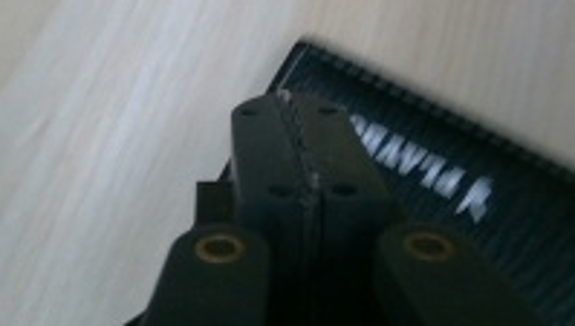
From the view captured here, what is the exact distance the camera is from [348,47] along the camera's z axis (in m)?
0.137

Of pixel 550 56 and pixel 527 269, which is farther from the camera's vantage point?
pixel 550 56

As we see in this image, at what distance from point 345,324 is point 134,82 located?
3.06 inches

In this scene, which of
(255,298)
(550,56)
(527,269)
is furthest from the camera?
(550,56)

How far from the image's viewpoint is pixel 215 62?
5.35 inches

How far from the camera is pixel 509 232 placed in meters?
0.119

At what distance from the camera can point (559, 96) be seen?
0.137 meters

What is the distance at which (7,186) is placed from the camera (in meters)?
0.131

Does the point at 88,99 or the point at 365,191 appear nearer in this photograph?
the point at 365,191

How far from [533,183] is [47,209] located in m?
0.096

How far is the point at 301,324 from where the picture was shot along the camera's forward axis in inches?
3.11

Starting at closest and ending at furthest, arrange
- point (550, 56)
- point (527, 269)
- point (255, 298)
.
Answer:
point (255, 298)
point (527, 269)
point (550, 56)

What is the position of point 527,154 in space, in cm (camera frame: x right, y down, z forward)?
(4.5, -0.2, 12.2)

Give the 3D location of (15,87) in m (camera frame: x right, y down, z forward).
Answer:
(-0.060, -0.017, 0.134)

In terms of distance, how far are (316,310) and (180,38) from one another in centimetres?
7.8

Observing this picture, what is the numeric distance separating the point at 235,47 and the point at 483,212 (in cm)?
6.1

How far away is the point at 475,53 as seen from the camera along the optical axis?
138 mm

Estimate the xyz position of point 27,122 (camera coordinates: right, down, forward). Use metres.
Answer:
(-0.057, -0.009, 0.133)

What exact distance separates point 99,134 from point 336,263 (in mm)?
75

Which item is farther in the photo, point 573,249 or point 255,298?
point 573,249

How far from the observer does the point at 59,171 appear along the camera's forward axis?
0.431 ft

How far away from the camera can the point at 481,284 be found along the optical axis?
0.211 feet
